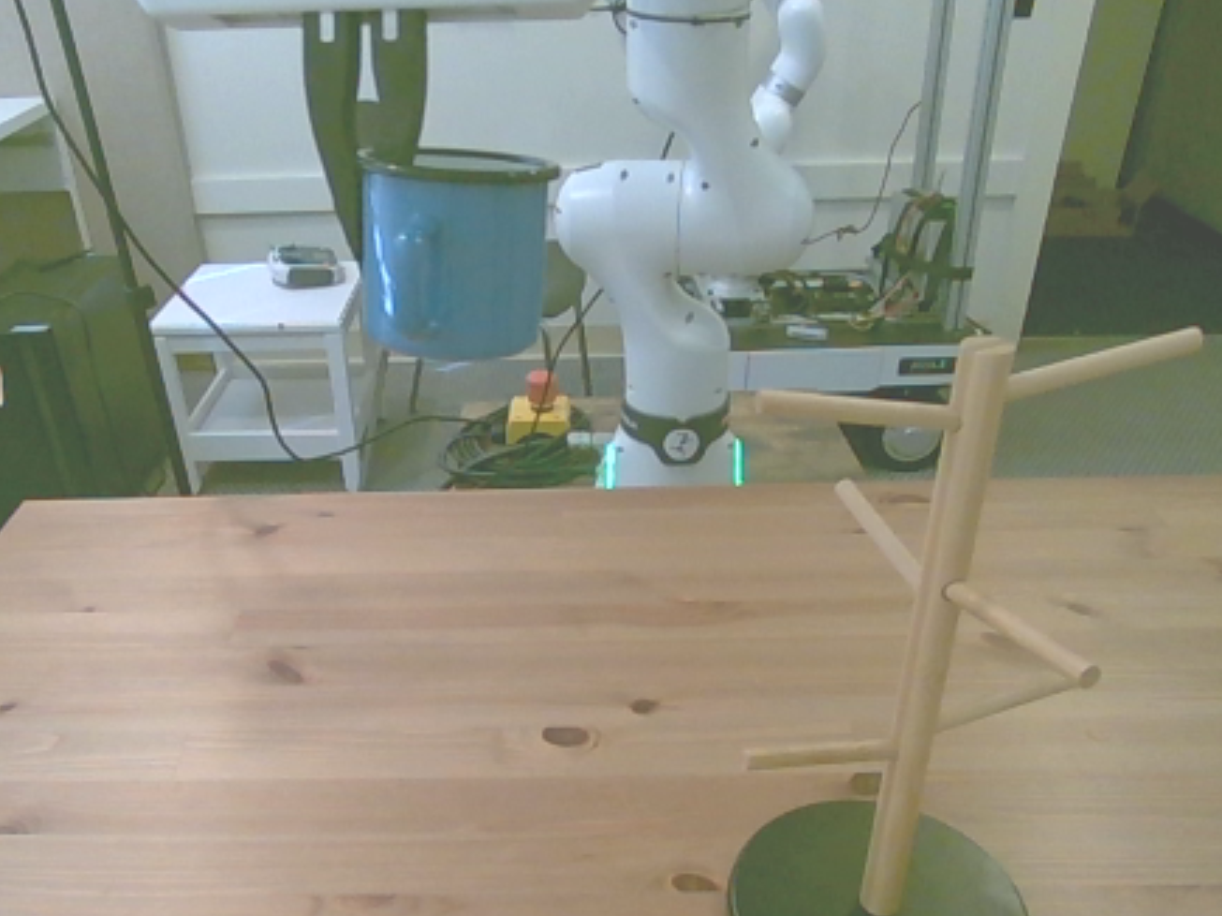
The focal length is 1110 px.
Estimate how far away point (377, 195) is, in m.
0.479
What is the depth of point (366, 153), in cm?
47.5
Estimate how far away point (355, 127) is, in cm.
47.5
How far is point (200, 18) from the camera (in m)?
0.481
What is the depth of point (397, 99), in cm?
46.8
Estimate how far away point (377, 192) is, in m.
0.479
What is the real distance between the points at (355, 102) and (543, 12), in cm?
8.7
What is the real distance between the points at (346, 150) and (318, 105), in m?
0.022
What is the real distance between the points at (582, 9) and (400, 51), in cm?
7.8
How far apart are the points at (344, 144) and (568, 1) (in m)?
0.110
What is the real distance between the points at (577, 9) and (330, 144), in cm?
11.8
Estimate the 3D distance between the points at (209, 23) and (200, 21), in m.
0.007
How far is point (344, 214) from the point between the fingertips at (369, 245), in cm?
1.8
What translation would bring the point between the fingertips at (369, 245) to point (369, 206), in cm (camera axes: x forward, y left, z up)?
-1.5, -0.2, 1.3
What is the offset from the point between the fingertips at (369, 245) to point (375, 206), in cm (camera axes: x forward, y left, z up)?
-1.6, -0.4, 1.2
